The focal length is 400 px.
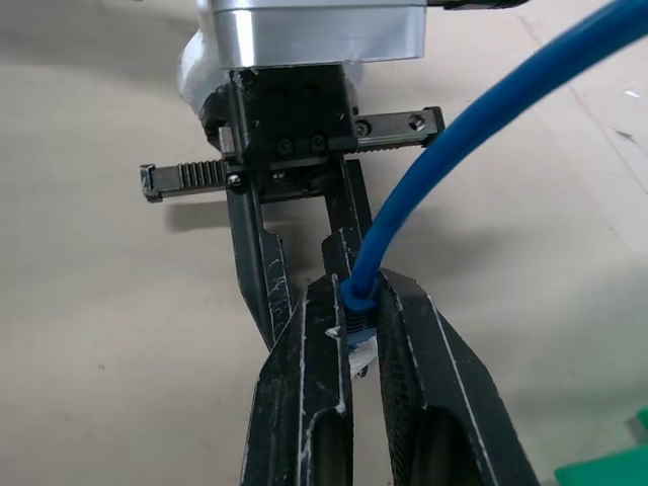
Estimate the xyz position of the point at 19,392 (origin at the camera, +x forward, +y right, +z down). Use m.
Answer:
(0.116, -0.088, 0.044)

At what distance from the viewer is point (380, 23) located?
83 millimetres

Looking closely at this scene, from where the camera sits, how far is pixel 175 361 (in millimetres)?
128

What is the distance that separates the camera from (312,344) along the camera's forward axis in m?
0.068

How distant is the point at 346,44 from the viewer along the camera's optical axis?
8.3 cm

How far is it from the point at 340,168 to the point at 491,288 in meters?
0.082

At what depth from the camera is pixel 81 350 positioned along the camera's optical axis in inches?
4.89

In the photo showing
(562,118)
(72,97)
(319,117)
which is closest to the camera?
(319,117)

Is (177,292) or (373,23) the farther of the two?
(177,292)

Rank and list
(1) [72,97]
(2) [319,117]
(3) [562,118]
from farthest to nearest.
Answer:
(3) [562,118], (1) [72,97], (2) [319,117]

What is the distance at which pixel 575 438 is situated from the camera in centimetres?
13.9

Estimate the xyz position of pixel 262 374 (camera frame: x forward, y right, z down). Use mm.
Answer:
(69, -10, 23)

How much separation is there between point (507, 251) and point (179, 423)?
0.474 ft

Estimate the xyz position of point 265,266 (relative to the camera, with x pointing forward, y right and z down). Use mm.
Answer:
(124, -16, 7)

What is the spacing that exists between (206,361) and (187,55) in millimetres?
96

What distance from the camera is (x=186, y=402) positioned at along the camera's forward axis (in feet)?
0.402

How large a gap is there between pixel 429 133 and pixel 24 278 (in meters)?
0.147

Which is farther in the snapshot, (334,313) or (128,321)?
(128,321)

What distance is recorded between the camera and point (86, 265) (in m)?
0.138

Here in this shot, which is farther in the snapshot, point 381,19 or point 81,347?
point 81,347

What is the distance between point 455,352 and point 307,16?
0.231ft

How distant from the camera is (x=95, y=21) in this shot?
7.66 inches

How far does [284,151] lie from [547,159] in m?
0.161
